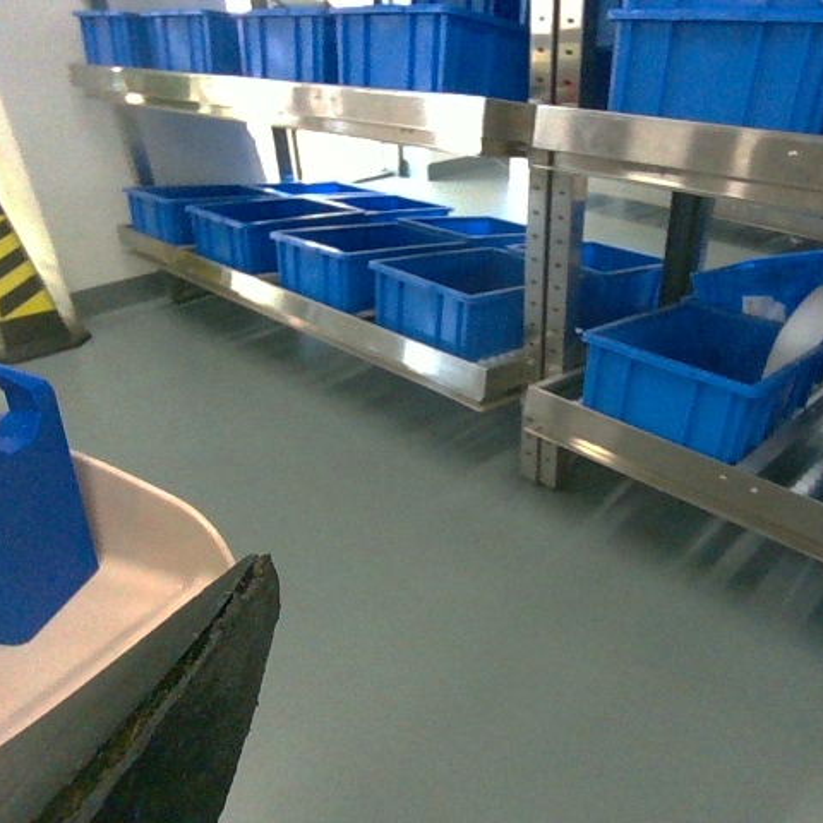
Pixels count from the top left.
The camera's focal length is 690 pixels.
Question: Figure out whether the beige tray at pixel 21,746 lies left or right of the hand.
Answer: left

